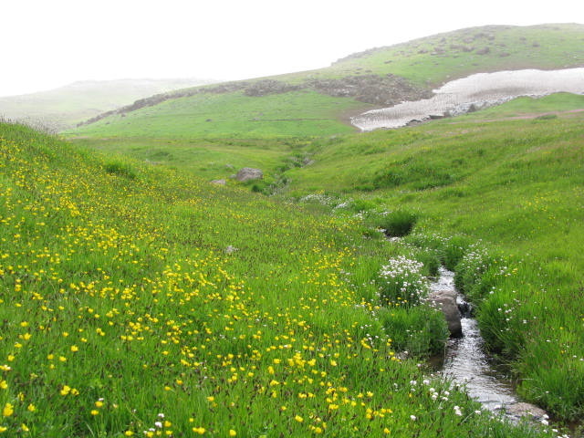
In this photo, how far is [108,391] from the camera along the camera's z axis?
13.6 ft

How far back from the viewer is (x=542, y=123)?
129 feet

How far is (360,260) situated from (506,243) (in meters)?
6.31

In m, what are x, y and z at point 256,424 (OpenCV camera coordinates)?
(-0.37, 2.14, 3.95)

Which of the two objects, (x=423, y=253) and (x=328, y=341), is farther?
(x=423, y=253)

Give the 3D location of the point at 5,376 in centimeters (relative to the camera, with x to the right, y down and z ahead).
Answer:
(-288, 159, 382)

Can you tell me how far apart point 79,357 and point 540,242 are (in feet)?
46.2

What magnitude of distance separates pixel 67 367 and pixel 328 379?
11.0 ft

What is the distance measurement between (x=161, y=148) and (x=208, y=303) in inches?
2103

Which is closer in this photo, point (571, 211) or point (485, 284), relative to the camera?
point (485, 284)

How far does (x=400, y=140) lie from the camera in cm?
4494

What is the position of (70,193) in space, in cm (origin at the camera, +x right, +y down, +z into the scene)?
(-747, -85, 1281)

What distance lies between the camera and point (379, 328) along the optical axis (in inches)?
299

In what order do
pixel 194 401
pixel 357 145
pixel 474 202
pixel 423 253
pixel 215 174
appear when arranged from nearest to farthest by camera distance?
pixel 194 401 < pixel 423 253 < pixel 474 202 < pixel 215 174 < pixel 357 145

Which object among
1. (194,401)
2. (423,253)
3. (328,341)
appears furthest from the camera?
(423,253)

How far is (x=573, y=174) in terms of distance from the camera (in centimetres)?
1900

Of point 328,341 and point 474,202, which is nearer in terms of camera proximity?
point 328,341

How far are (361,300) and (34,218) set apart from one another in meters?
8.21

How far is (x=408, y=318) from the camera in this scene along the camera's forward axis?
851 centimetres

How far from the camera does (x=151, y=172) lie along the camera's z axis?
22.8 metres

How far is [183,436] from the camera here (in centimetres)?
359

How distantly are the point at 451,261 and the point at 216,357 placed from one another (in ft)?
36.3

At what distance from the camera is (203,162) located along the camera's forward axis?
45125mm
